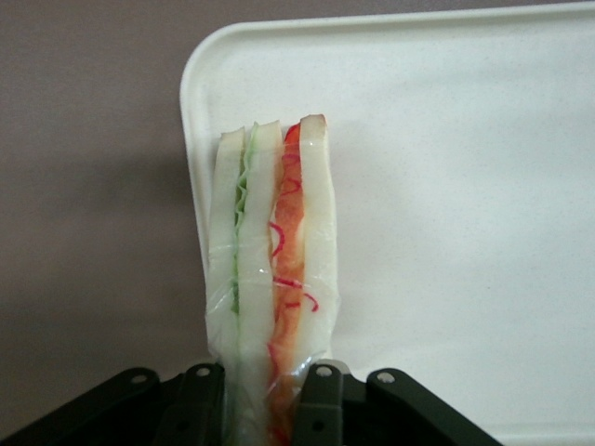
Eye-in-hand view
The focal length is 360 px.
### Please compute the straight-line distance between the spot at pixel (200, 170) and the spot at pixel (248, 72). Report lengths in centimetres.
about 5.6 cm

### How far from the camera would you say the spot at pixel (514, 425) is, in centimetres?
about 24.1 cm

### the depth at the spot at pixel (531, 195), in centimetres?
about 19.6 cm

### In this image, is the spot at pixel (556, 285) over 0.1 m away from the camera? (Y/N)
Y

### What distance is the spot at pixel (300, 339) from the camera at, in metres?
about 0.118 m

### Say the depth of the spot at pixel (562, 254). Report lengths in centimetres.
about 20.6 cm

